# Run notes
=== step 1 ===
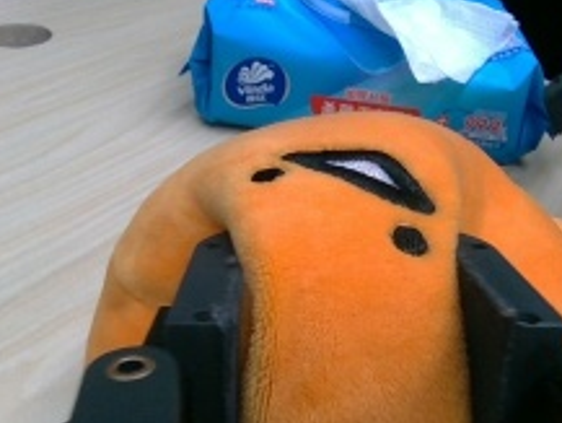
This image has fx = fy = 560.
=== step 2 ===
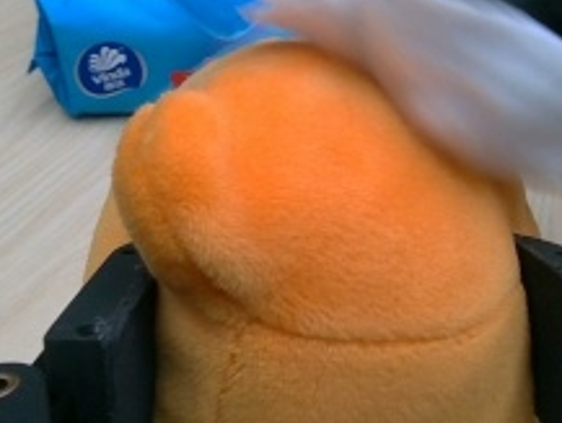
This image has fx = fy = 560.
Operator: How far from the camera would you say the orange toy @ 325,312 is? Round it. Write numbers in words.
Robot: Three inches
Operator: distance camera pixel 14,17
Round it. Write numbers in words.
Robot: Sixteen inches
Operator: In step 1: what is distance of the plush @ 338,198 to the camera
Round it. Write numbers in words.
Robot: Four inches
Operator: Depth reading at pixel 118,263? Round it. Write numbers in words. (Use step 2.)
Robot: Three inches
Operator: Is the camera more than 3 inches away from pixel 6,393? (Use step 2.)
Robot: Nope
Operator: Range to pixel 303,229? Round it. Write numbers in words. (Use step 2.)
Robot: Three inches
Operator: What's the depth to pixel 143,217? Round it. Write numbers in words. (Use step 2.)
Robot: Three inches
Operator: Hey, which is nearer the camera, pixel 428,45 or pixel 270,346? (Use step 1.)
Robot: Pixel 270,346
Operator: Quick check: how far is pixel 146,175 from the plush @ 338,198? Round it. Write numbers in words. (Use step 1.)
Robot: Eight inches
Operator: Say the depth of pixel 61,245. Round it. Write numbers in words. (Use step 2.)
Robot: Ten inches
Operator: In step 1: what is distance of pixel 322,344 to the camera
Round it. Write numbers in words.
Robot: Three inches
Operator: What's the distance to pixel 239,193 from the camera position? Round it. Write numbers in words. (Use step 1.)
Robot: Four inches
